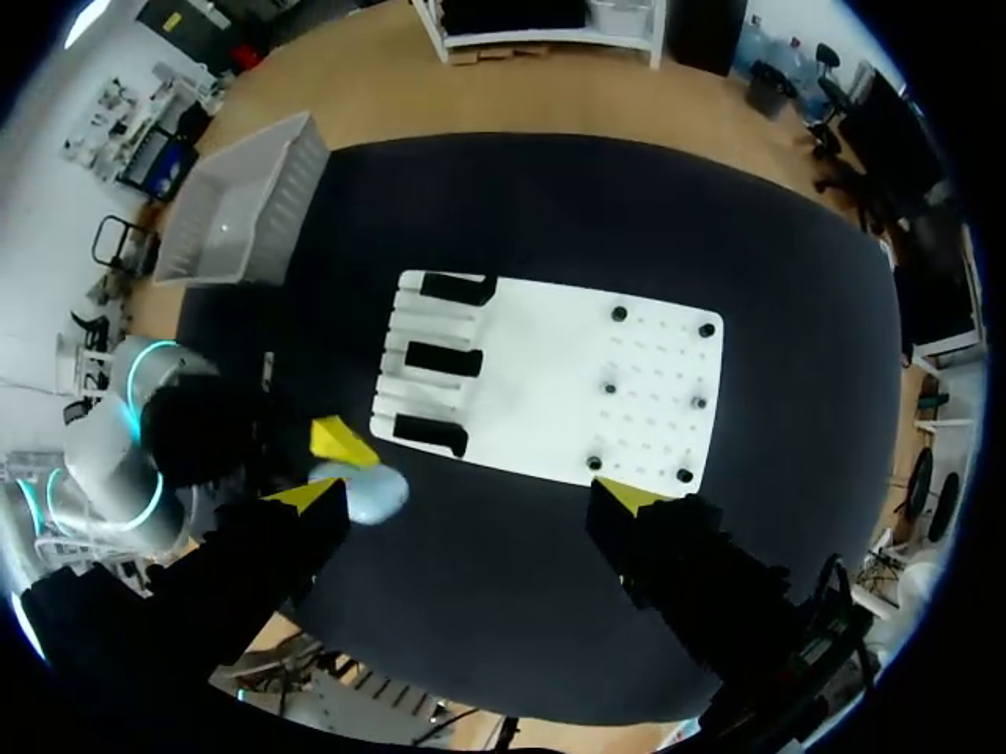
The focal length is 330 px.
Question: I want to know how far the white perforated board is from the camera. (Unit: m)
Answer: 0.256 meters

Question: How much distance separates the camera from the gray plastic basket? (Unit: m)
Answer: 0.408 meters

